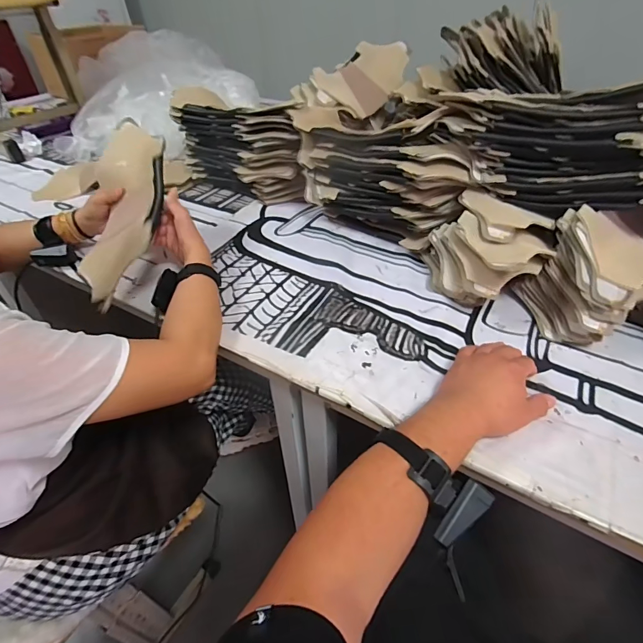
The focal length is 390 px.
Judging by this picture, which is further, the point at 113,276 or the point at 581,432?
the point at 113,276

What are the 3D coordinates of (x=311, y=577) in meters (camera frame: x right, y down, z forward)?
(-0.008, 0.204, 0.313)

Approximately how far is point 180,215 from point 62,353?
0.309 metres

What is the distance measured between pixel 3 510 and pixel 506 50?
1.184 m

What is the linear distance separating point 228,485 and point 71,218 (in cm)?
89.4

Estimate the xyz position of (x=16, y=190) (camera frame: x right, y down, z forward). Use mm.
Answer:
(-792, -341, 1025)

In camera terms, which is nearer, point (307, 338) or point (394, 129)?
point (307, 338)

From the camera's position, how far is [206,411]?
2.635 feet

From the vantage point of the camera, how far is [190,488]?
27.54 inches

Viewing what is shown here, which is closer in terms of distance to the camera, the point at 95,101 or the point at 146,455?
the point at 146,455

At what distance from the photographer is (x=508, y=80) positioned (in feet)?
2.863

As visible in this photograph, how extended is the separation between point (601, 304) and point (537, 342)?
0.094m

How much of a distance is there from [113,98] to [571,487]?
143.2 cm

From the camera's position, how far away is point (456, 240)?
1.995ft

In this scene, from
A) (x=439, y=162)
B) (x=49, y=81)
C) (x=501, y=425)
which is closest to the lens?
(x=501, y=425)

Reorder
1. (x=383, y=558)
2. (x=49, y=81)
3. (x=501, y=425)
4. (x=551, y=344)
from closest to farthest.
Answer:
(x=383, y=558), (x=501, y=425), (x=551, y=344), (x=49, y=81)

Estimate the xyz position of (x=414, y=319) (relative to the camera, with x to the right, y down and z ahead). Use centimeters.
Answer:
(14.5, -0.3, 61.7)

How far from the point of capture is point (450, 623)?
45.1 centimetres

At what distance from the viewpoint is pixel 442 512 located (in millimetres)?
381

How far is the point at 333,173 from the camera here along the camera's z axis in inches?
29.99

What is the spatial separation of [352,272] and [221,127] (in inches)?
17.82

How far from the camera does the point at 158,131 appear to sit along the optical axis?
1142 mm

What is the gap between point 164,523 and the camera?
653 mm
